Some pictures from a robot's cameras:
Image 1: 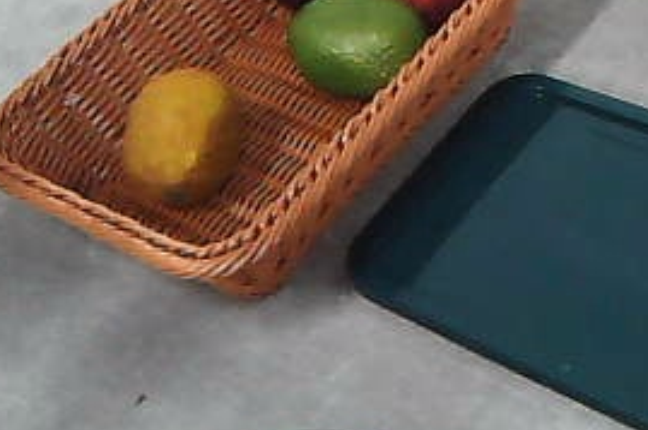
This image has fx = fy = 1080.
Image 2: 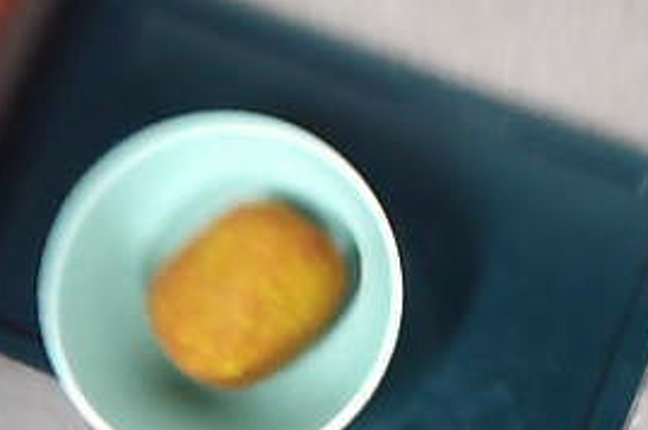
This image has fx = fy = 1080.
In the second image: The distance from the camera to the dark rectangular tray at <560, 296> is 405 mm.
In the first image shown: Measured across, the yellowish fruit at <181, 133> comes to 59 mm.
